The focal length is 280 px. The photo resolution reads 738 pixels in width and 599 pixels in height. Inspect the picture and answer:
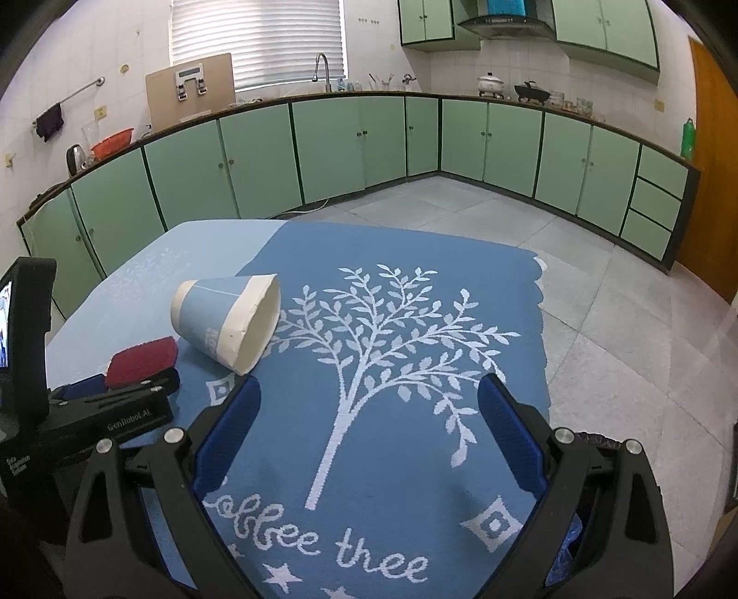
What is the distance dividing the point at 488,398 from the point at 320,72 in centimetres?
240.6

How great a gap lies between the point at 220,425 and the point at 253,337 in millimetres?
116

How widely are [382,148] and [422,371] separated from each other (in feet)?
6.69

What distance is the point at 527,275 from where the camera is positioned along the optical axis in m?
0.26

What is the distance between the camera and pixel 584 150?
4.093 ft

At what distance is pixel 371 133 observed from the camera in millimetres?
1727

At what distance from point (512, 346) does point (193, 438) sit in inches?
7.99

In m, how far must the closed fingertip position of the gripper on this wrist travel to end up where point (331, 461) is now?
0.06

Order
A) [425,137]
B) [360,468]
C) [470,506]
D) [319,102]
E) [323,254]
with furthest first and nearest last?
[425,137]
[319,102]
[323,254]
[360,468]
[470,506]

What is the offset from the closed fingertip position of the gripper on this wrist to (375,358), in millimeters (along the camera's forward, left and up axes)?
(65, -2, -3)

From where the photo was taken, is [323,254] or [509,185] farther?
[509,185]

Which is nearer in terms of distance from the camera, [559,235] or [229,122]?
[229,122]

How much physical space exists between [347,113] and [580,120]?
1556mm

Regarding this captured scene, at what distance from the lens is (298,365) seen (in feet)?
0.63

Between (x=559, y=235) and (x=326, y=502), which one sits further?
(x=559, y=235)

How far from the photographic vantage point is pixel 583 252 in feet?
4.13

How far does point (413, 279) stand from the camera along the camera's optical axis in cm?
26.2

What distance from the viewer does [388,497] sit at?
120 millimetres

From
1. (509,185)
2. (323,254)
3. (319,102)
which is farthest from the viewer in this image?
(509,185)

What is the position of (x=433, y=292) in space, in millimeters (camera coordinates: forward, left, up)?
(247, -55, 9)

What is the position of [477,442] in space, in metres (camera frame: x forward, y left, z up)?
(0.139, -0.061, -0.080)

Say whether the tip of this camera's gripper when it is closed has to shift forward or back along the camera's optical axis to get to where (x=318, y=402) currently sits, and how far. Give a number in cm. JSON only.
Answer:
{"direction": "forward", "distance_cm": 3.9}

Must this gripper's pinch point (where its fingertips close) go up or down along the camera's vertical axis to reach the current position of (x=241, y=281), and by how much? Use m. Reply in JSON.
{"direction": "up", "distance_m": 0.053}

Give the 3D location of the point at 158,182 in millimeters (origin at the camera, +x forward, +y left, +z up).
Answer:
(1063, 1102, 620)

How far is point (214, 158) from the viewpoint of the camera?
1.21 m

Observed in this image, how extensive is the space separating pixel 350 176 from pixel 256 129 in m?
0.74

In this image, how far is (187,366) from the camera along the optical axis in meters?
0.19
